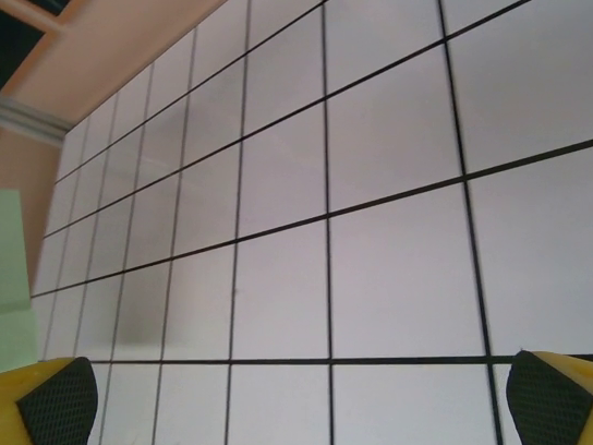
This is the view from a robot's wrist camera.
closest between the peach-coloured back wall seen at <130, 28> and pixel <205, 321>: pixel <205, 321>
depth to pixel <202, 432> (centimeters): 34.4
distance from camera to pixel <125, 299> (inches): 18.9
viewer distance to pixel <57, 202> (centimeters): 72.2
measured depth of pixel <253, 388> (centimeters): 31.9
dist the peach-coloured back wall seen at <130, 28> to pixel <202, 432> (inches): 20.5
